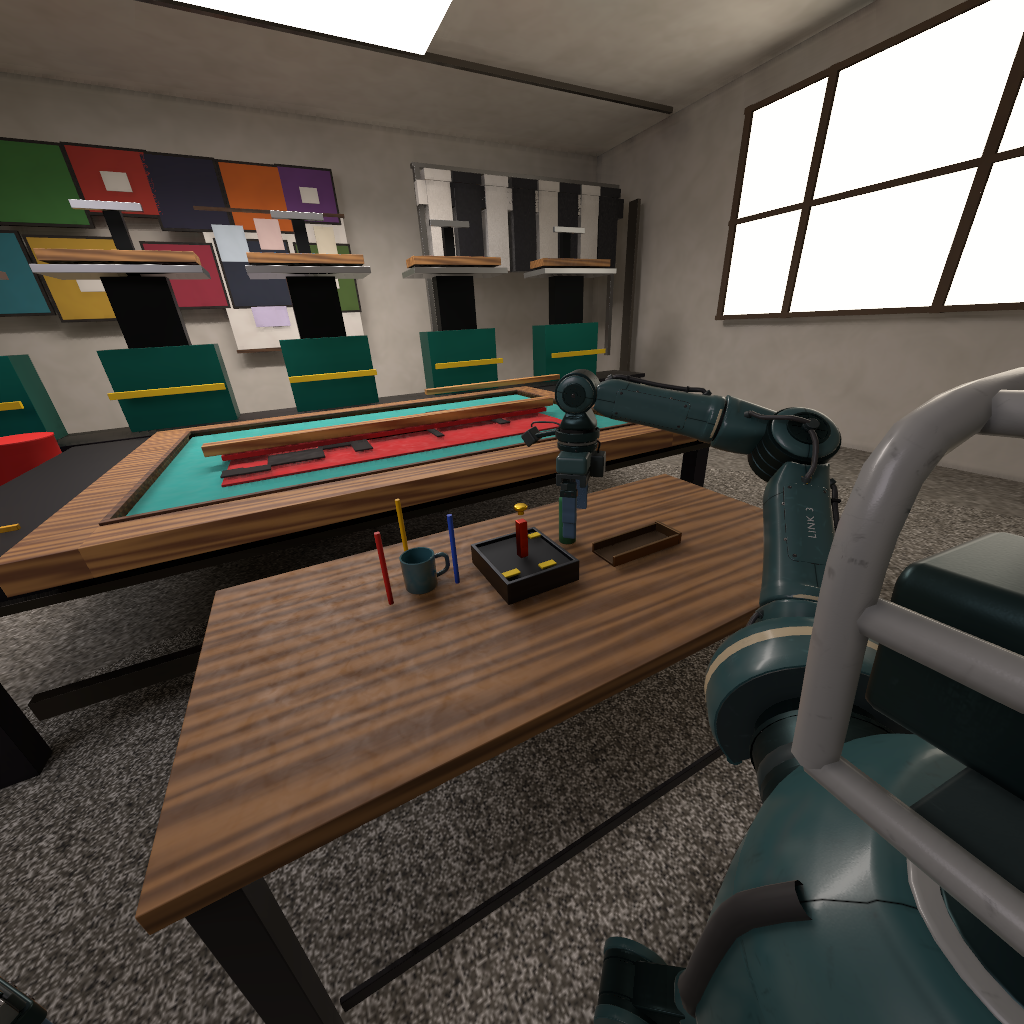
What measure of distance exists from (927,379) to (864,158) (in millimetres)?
1994

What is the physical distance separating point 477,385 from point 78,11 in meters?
4.088

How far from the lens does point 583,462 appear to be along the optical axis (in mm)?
617

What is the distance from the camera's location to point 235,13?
3.001 meters

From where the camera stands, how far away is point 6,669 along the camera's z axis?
1.909 m

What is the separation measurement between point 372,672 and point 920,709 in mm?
745

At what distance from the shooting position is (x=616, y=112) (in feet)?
16.445

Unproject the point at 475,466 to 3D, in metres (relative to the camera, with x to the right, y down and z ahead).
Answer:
(-0.135, -0.168, 1.523)

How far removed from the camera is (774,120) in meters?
4.104

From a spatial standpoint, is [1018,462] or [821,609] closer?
[821,609]

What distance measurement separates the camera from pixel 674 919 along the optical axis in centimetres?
101.1

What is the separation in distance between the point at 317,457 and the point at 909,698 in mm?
1862

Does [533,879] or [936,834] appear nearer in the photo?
[936,834]

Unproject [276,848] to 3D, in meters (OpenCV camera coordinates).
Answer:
(-0.286, 0.409, 0.502)

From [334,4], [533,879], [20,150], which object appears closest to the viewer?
[533,879]

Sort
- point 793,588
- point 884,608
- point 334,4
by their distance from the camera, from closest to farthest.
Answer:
point 884,608 < point 793,588 < point 334,4

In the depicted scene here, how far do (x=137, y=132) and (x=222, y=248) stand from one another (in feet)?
3.726

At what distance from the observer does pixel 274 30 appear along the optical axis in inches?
132.61

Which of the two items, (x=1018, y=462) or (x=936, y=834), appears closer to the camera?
(x=936, y=834)

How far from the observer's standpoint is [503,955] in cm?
96.8

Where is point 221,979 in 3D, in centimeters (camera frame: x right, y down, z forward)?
(-67.1, 108.0, 95.4)

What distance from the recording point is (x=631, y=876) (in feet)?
3.584

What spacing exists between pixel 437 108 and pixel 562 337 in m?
2.920
